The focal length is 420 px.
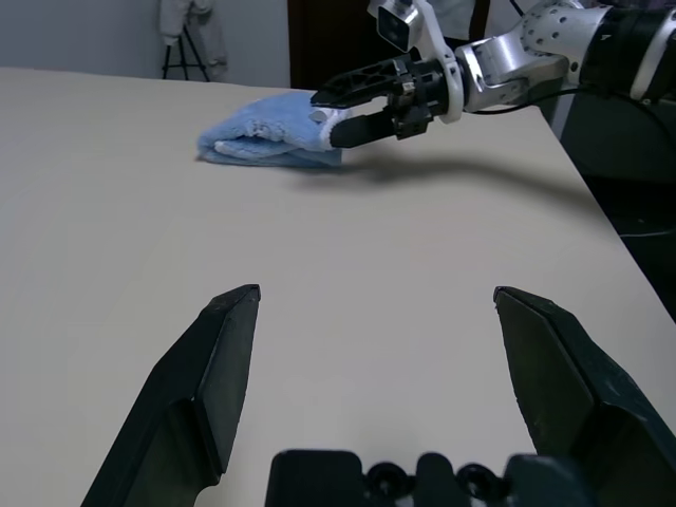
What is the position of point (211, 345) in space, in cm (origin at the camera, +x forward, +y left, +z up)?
(8.6, 2.6, -1.9)

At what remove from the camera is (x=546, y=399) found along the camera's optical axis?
89 mm

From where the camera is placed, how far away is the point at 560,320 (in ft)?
0.299

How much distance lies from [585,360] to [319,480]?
0.056 m

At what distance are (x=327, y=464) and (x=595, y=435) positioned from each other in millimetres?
50

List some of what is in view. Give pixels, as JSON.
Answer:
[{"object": "towel", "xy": [263, 132]}]

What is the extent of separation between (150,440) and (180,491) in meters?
0.014

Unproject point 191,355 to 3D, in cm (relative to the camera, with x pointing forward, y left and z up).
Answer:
(8.3, 2.9, -2.0)

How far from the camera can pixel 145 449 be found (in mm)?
64

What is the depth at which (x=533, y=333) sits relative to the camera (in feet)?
0.314

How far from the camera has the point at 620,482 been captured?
0.232 feet

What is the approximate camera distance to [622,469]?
0.232ft

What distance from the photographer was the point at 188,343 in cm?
8.6

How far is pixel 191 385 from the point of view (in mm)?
75
